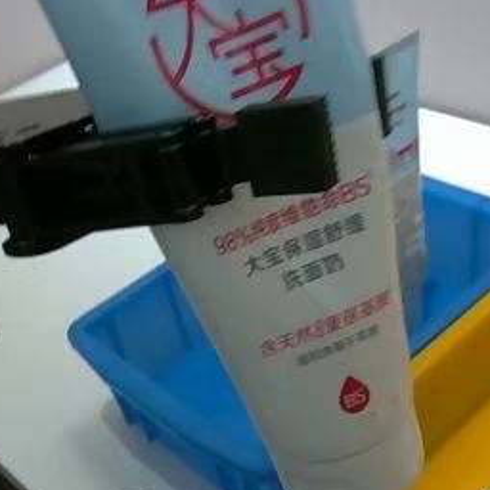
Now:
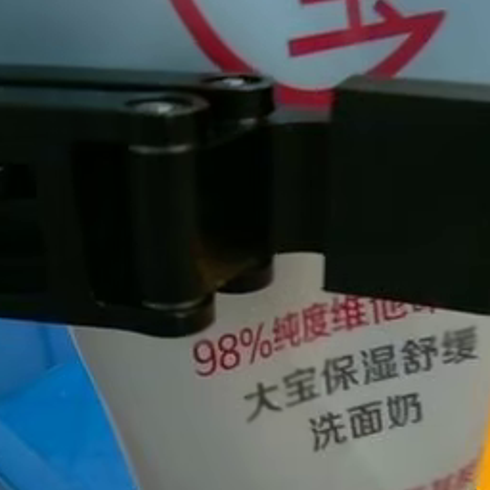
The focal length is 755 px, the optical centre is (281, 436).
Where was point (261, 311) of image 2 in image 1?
[242, 218]
